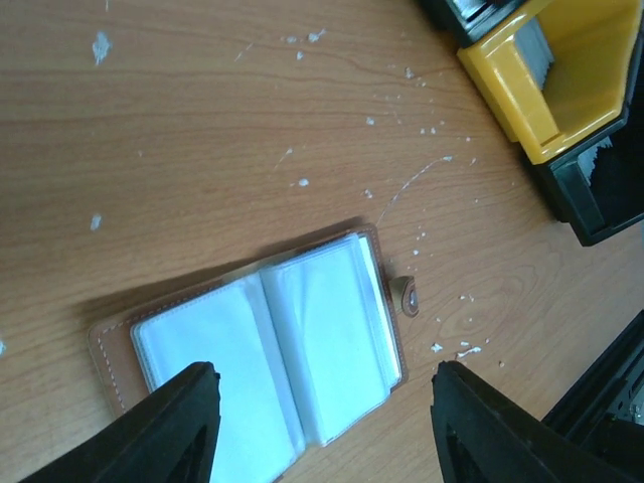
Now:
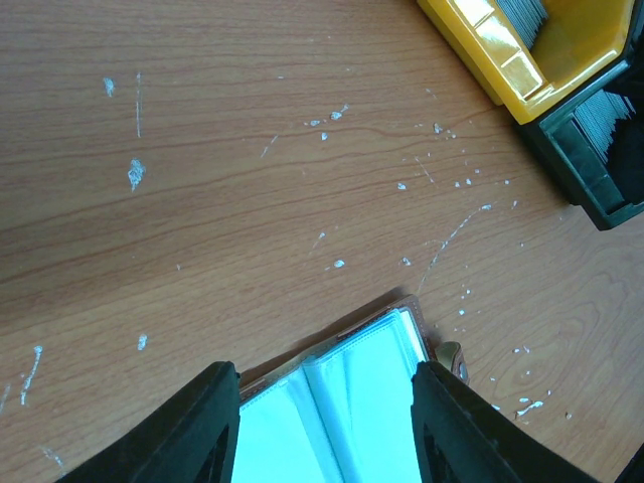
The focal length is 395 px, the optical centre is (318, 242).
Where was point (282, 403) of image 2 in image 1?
[237, 300]
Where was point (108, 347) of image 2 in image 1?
[58, 221]
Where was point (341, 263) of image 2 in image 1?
[306, 182]
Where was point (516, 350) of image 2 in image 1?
[462, 297]
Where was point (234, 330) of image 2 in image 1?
[194, 227]
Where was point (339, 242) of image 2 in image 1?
[305, 161]
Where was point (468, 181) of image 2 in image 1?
[433, 130]
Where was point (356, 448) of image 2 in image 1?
[306, 357]
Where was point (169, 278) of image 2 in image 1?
[130, 162]
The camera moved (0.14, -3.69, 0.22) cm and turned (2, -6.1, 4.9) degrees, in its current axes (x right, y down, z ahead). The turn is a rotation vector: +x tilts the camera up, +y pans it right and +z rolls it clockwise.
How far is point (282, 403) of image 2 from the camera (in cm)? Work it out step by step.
Match in image 1: (237, 300)
Lens distortion: small
Corrected for the turn = (237, 300) rotated by (-2, 6.1, -4.9) degrees = (285, 318)
Disparity in y = 318 - 403 = -85 px
Pixels from centre = 318 - 242 = 76 px
Depth = (focal length * move down - pixels from centre * move ahead) / disparity = (395 * (-3.69) - 76 * 0.22) / (-85) = (-1457.55 - 16.72) / (-85) = -1474.27 / (-85) = 17.3 cm
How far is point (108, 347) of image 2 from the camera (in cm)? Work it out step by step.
Match in image 1: (58, 221)
Lens distortion: small
Corrected for the turn = (58, 221) rotated by (-2, 6.1, -4.9) degrees = (114, 255)
Disparity in y = 255 - 347 = -92 px
Pixels from centre = 255 - 242 = 13 px
Depth = (focal length * move down - pixels from centre * move ahead) / disparity = (395 * (-3.69) - 13 * 0.22) / (-92) = (-1457.55 - 2.86) / (-92) = -1460.41 / (-92) = 15.9 cm
